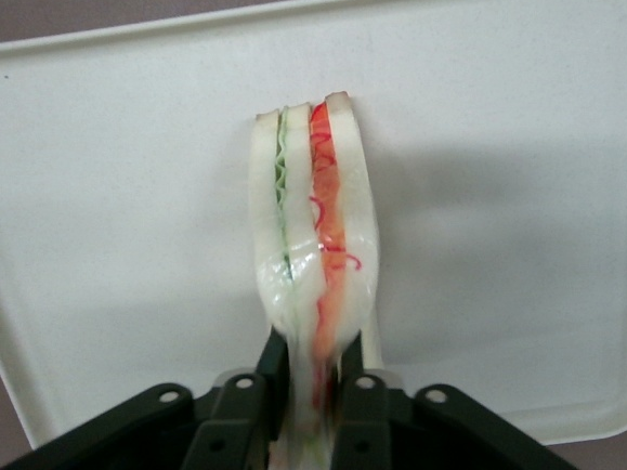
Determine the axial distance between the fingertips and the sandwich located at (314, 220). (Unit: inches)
0.4 inches more.
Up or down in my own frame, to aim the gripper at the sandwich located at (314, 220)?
It's up.
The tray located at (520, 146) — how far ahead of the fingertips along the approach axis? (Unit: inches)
Something like 2.6 inches.
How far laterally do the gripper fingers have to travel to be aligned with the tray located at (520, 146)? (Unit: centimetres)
About 10.1 centimetres to the right, I think.
